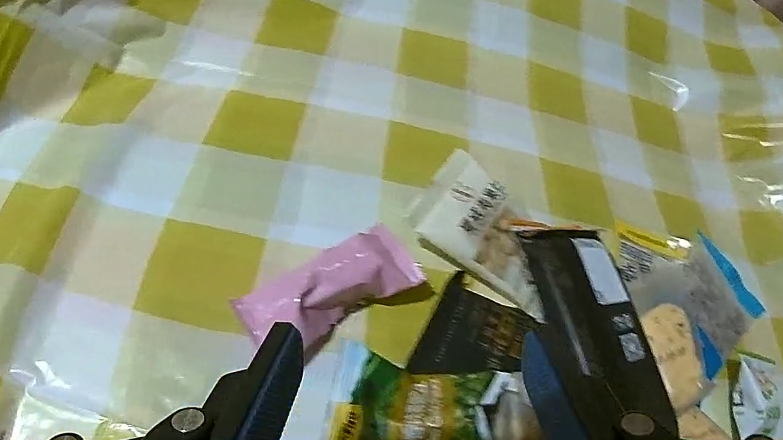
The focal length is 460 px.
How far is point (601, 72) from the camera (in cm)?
39.7
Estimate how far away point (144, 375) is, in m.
0.166
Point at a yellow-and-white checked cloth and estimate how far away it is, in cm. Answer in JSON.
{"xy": [152, 62], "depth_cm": 28.1}
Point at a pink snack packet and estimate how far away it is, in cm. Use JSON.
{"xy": [371, 265], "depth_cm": 20.5}
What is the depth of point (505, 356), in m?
0.204
